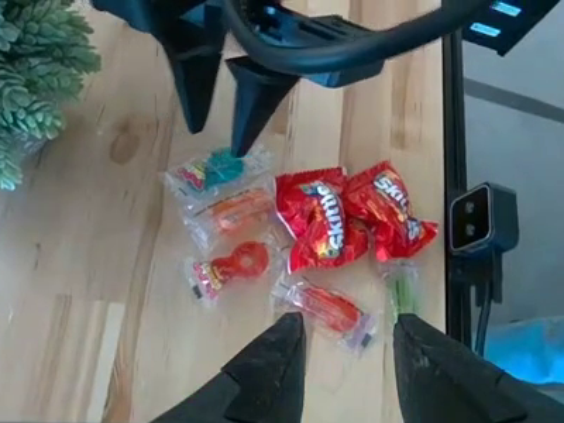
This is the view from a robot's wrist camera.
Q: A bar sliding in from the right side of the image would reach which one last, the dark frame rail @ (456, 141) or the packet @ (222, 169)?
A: the packet
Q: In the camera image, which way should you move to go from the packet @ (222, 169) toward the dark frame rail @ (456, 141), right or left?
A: right
